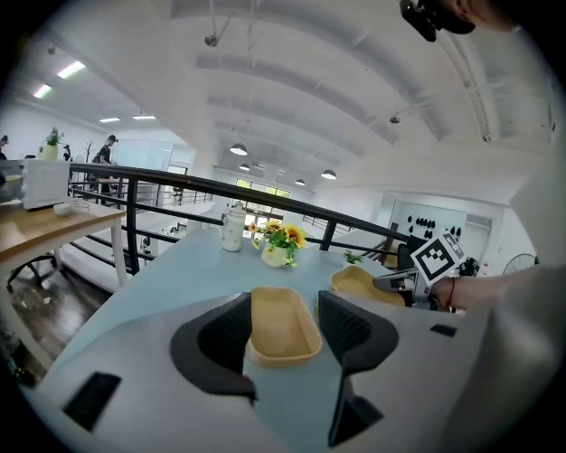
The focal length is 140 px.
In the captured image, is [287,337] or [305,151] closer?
[287,337]

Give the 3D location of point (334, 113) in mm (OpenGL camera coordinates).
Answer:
(1359, 2992, -2893)

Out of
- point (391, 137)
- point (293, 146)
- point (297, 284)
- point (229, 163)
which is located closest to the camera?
point (297, 284)

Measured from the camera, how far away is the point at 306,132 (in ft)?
12.86

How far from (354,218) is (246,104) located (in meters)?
4.34

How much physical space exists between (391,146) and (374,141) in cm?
58.2

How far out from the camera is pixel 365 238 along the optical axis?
2918 mm

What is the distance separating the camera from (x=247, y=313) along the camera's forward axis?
0.274ft

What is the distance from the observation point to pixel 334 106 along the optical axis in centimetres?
258.8

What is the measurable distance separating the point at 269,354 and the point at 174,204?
527.8 cm

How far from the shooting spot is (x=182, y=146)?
391.1cm

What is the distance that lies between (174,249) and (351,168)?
229.84 inches

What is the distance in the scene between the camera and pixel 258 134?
440.8cm

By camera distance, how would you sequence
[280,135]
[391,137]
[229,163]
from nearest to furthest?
[391,137] < [280,135] < [229,163]

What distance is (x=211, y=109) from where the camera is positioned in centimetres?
328.8

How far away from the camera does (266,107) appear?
3167mm

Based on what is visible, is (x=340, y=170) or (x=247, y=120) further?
(x=340, y=170)

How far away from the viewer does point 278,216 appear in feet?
21.84

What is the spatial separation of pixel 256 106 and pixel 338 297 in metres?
4.72

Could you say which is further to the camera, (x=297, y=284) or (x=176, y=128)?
(x=176, y=128)

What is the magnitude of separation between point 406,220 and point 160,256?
6386mm

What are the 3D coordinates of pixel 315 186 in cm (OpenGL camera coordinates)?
(161.4, 201.3, -667.4)

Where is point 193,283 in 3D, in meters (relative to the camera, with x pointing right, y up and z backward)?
(-0.217, -0.137, -0.284)
